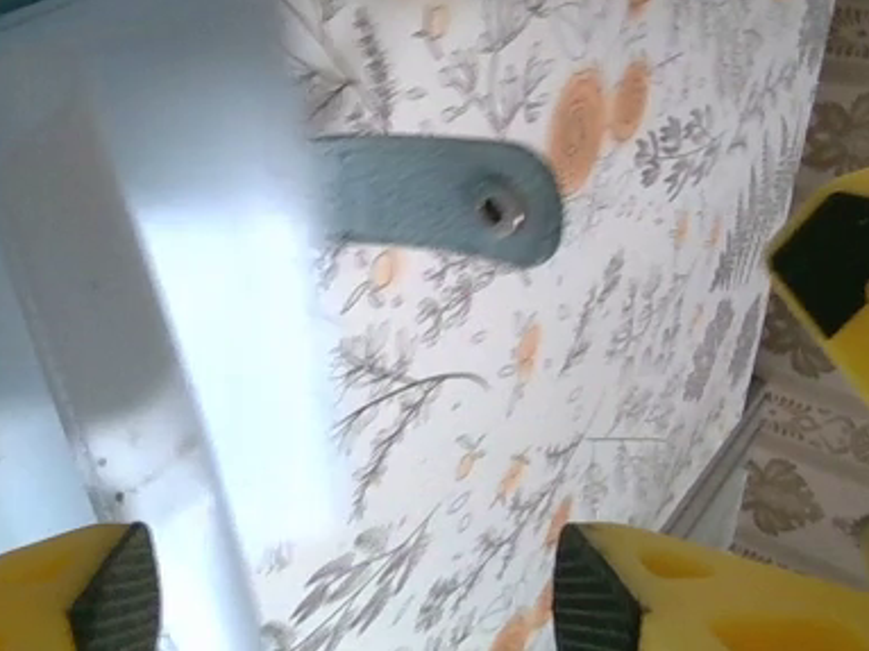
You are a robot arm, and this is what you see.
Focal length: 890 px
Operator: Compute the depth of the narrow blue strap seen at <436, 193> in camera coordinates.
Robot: 150 millimetres
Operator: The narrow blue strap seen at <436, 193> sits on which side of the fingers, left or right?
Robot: right
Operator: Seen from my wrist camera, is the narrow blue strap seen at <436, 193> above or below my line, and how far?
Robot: 13 millimetres up
